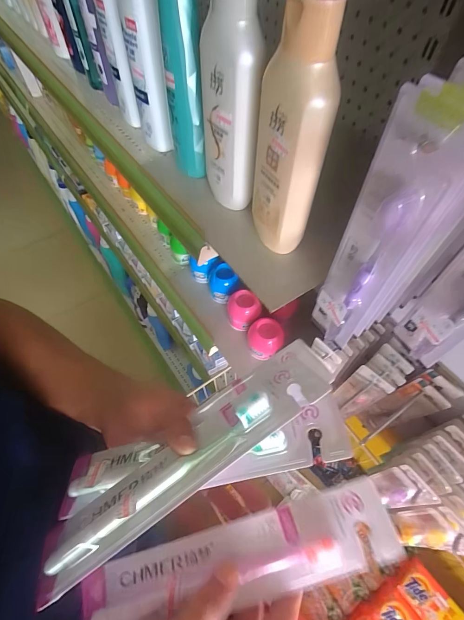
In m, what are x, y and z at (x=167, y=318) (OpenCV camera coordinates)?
(-0.200, 0.031, 0.977)

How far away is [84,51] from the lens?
1.856ft

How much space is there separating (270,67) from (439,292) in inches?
9.29

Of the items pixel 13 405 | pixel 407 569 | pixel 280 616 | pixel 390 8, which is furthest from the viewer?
pixel 407 569

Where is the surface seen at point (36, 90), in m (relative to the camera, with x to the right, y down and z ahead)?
(-0.650, -0.722, 1.091)

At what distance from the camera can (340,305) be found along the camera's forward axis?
28.4 cm

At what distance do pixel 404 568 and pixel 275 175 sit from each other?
0.75 m

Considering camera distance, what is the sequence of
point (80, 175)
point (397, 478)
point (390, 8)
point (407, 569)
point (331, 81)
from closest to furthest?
point (331, 81), point (397, 478), point (390, 8), point (407, 569), point (80, 175)

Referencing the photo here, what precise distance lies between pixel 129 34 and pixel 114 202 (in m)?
0.51

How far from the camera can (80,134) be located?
3.180 ft

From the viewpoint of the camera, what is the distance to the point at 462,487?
13.54 inches

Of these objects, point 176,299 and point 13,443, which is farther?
point 176,299

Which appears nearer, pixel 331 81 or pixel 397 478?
pixel 331 81

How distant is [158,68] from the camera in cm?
38.6

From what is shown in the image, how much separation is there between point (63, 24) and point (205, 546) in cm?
81.5

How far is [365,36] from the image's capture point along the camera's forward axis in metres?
0.48

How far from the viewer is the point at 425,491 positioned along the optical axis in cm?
33.9

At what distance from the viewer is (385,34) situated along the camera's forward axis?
0.46m

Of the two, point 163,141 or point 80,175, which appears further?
point 80,175

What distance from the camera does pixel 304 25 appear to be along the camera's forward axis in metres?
0.23

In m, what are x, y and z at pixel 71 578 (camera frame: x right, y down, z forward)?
(-0.103, 0.173, 0.194)

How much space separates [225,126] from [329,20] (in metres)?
0.14

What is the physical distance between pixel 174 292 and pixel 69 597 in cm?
53.7
